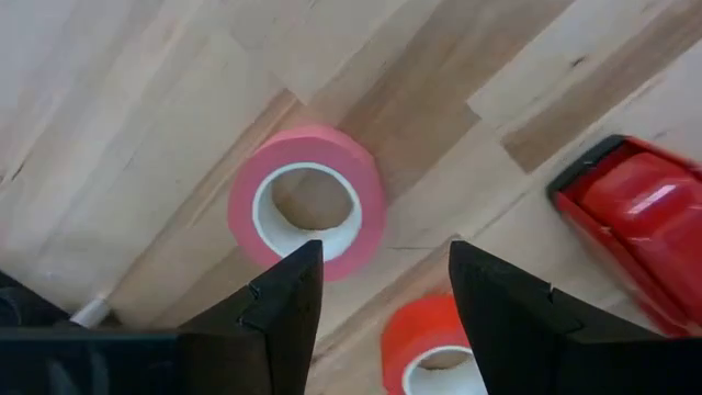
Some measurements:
Operator: Determine which of the pink tape roll near x=309, y=200 and the red stapler near x=629, y=233 is farther from the gripper's fingertips and name it.
Robot: The red stapler
Operator: In the picture, does the red tape roll near x=431, y=342 sit to the left or to the right of the jaws of the gripper?
Robot: Right
Operator: Moving 80 millimeters along the pointing direction, do the gripper's fingertips overshoot the red tape roll near x=431, y=342?
Robot: Yes
Operator: Determine whether the red tape roll near x=431, y=342 is down or up from the red stapler near x=629, y=233 in the image.
Robot: Down
